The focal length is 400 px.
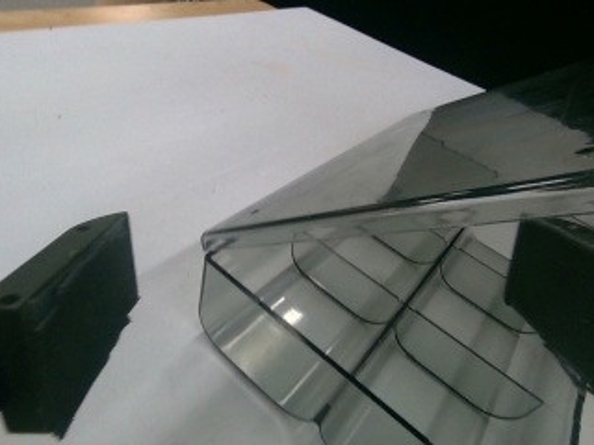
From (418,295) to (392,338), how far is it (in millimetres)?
37

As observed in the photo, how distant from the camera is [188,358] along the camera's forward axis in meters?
0.156

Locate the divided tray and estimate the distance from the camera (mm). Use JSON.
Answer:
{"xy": [368, 342], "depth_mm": 184}

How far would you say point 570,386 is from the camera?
197mm

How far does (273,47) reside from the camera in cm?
45.5

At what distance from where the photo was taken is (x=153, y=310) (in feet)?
0.550

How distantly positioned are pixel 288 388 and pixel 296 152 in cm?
18.0

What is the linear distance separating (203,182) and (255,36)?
299 mm

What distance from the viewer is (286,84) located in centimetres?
38.7

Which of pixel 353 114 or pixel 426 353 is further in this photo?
pixel 353 114

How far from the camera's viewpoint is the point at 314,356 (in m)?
0.170

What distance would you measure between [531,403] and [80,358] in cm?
19.0

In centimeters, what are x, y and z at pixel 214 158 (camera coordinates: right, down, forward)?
(-5.5, -4.2, 26.3)

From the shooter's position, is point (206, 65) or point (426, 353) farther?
point (206, 65)

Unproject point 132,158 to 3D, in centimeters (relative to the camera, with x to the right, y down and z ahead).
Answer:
(-10.0, -3.9, 24.0)

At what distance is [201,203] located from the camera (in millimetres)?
227

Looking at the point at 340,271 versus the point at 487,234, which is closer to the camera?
the point at 340,271

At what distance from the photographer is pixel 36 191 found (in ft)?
0.654
